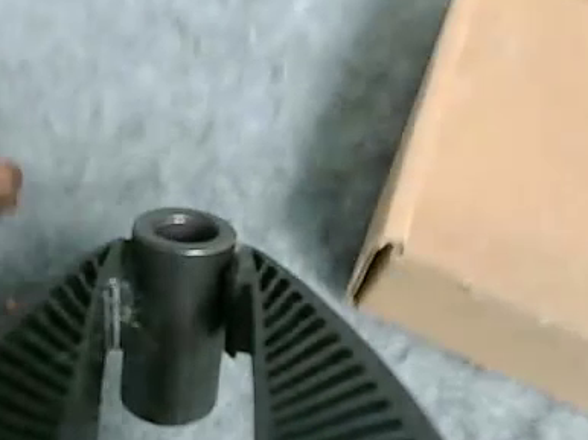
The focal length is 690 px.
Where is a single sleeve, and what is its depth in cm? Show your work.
Position in the image: (172, 338)
Edge pixels: (156, 424), (187, 210)
Apparent size = sqrt((187 - 156)^2 + (424 - 210)^2) = 216 px
True size: about 3.9 cm
Distance from the camera = focal length * true size / apparent size = 690 * 3.9 / 216 = 12.5 cm
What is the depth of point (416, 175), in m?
0.16
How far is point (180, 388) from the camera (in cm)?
12.4
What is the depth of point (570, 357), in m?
0.15
